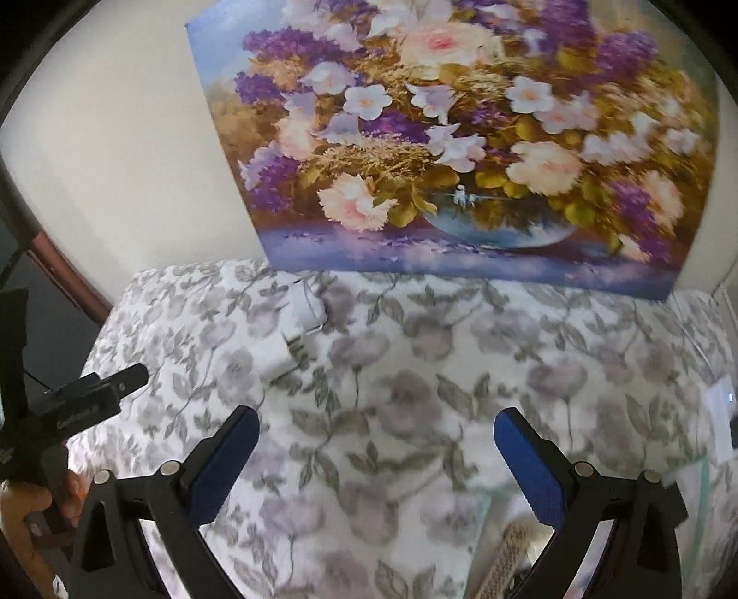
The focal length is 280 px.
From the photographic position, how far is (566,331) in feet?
0.86

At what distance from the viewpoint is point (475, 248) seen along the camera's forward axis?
0.29m

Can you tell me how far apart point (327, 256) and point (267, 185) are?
0.12m

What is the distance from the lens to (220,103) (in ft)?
0.69

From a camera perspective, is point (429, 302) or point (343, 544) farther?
point (429, 302)

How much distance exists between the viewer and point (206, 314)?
380 mm

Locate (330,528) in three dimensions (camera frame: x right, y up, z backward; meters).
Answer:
(-0.040, -0.184, -0.205)

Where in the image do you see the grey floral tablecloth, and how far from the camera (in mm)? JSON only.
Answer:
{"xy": [392, 392], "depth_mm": 267}

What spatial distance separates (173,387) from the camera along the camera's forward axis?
0.32 metres

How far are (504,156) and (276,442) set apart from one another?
1.167 ft

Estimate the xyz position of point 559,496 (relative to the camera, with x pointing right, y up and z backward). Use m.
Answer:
(0.051, -0.048, -0.055)

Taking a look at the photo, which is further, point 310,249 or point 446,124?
point 310,249

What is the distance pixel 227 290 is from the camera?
0.40 m

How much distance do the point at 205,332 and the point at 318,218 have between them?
0.760 ft

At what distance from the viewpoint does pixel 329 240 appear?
0.34m

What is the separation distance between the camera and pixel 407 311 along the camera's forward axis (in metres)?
0.32

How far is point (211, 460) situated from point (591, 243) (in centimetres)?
36.2

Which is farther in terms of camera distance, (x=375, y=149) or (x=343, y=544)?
(x=375, y=149)
